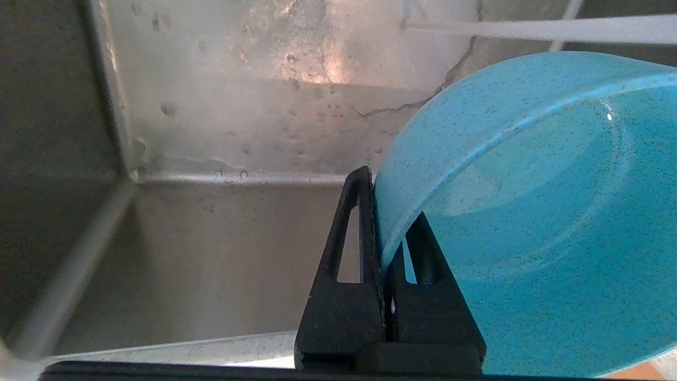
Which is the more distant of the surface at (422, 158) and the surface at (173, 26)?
The surface at (173, 26).

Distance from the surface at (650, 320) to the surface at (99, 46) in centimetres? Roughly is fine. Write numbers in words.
Forty centimetres.

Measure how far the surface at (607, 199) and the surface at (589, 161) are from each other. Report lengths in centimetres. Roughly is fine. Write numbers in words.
Two centimetres.

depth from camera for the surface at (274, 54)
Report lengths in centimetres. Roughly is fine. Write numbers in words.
Thirty-four centimetres.

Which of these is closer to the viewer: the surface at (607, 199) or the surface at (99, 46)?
The surface at (607, 199).

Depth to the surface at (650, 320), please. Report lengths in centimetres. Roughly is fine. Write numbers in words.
Twelve centimetres.

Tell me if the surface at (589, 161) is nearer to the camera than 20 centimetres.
Yes.

